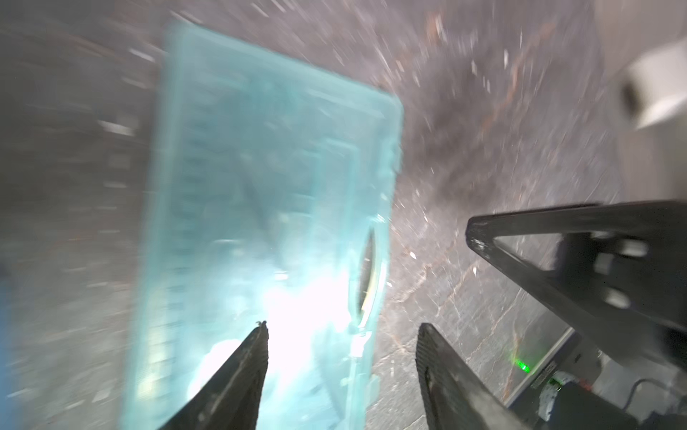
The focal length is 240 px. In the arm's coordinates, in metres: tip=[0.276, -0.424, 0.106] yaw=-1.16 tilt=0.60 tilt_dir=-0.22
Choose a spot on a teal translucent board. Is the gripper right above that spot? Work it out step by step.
Teal translucent board: pixel (277, 154)
Spot straight below the gripper: (298, 280)
Offset right in the picture ≈ -0.016 m
Offset up in the picture ≈ 0.084 m
Picture right, in the arm's axes = (cos(yaw), sin(yaw)) = (cos(-1.16), sin(-1.16)) = (0.399, -0.917)
Picture up, in the arm's axes = (-sin(yaw), cos(yaw)) = (0.917, 0.399)
Move = offset right × picture right + offset up × picture up = -0.016 × (0.399, -0.917) + 0.084 × (0.917, 0.399) = (0.071, 0.048) m
Goal = tip + move = (0.276, -0.424) + (0.071, 0.048) = (0.347, -0.376) m
Distance to move = √(0.071² + 0.048²) = 0.086 m
Lined up (within 0.02 m)? 0.086 ≥ 0.02, so no
